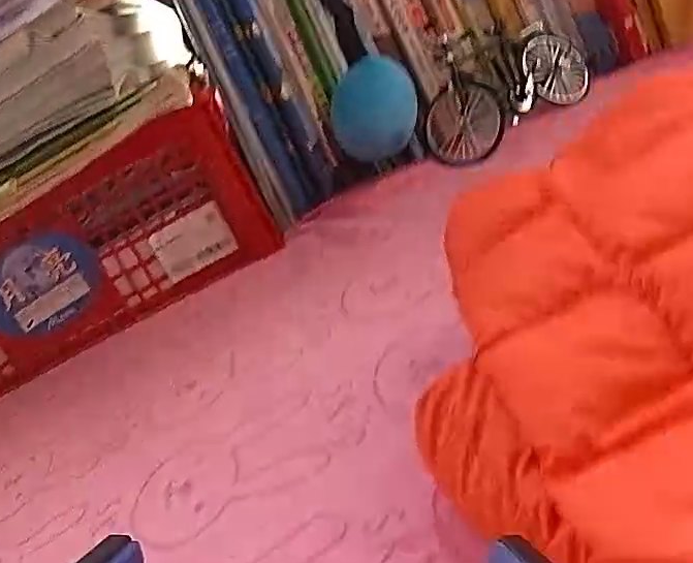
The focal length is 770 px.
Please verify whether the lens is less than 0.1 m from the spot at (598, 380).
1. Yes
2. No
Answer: 2.
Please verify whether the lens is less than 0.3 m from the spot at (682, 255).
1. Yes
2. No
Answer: 1.
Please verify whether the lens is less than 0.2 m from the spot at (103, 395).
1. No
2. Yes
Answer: 1.
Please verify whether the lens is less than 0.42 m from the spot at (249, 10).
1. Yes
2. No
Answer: 2.
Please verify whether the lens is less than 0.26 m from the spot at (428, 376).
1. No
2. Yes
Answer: 1.
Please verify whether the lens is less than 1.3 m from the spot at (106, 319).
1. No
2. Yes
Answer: 2.
